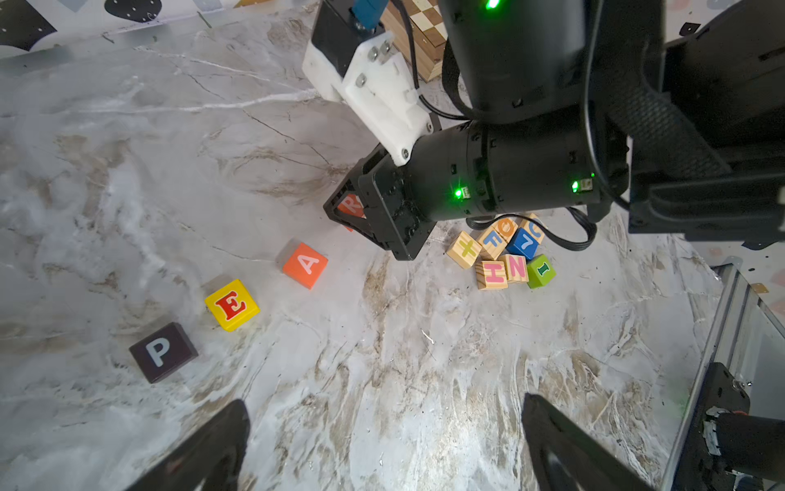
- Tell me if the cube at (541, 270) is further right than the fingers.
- yes
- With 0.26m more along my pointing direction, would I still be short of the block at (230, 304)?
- no
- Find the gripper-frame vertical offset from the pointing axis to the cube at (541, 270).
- down: 0.076m
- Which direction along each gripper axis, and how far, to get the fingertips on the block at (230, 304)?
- left: 0.124m, then down: 0.043m, then forward: 0.116m
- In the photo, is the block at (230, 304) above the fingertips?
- yes
